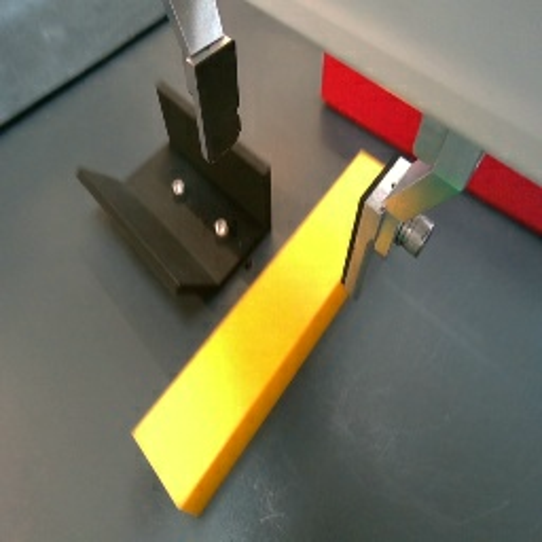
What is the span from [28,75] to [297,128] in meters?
0.279

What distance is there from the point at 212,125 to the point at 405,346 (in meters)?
0.156

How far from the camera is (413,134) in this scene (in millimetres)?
271

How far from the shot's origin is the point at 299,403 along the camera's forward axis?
20.1 cm

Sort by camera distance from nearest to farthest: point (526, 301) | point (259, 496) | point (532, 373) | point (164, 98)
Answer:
1. point (259, 496)
2. point (532, 373)
3. point (526, 301)
4. point (164, 98)

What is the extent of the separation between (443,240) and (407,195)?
6.66 inches

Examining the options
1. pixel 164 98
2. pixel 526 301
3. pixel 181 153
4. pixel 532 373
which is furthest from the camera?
pixel 181 153

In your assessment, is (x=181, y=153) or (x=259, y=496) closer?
(x=259, y=496)

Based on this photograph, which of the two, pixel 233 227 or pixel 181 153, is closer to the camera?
pixel 233 227

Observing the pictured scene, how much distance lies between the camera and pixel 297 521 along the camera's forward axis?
17.5 centimetres

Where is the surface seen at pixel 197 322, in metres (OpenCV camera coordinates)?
(-0.046, 0.027, 0.228)

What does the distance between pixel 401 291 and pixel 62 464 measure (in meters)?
0.230

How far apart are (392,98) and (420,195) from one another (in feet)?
0.658

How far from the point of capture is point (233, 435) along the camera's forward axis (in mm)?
162

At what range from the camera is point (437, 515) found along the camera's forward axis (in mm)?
173

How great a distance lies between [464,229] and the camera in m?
0.250

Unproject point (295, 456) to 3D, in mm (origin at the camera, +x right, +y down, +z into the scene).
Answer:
(17, 80, 188)

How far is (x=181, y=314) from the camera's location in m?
0.231

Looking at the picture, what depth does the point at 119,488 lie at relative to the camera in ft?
0.609

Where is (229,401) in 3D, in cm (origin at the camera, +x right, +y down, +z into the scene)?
(-1.8, 4.9, 16.6)

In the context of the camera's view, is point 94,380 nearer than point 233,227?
Yes

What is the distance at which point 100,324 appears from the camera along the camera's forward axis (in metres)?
0.230

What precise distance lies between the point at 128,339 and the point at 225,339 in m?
0.084
